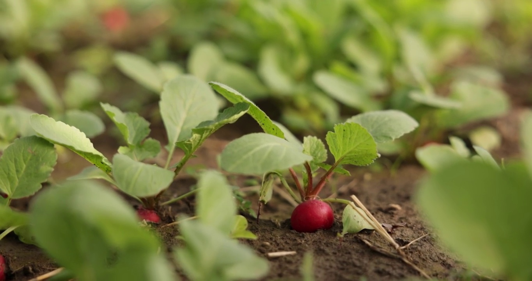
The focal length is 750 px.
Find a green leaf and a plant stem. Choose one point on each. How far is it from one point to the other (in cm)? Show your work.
Green leaf: at (260, 154), depth ~ 41.2 cm
Plant stem: at (179, 197), depth ~ 47.7 cm
Offset across the image ~ 5.9 cm
Depth offset = 47.7 - 41.2 = 6.5 cm
Distance = sqrt(offset across the image**2 + depth offset**2) = sqrt(5.9**2 + 6.5**2) = 8.8 cm
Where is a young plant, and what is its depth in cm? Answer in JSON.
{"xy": [308, 156], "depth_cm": 42.6}
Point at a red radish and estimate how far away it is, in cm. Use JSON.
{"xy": [312, 216], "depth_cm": 45.9}
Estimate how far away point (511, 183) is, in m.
0.351
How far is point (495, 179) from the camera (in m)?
0.350
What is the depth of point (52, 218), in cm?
35.2
